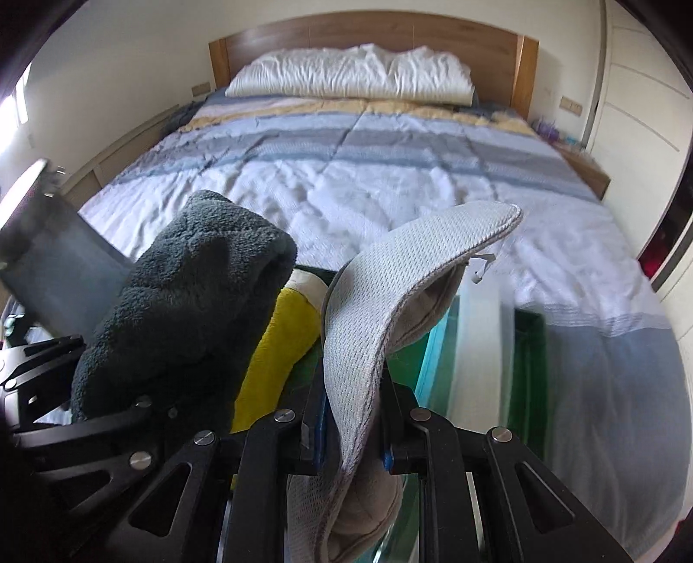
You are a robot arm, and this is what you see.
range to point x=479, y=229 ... 10 centimeters
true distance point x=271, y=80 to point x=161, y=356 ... 116 centimeters
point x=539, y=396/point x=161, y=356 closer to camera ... Point x=161, y=356
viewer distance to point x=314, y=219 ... 35 centimeters
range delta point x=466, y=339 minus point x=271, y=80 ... -61 centimeters
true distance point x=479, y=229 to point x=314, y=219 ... 29 centimeters
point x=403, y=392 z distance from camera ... 9 centimeters
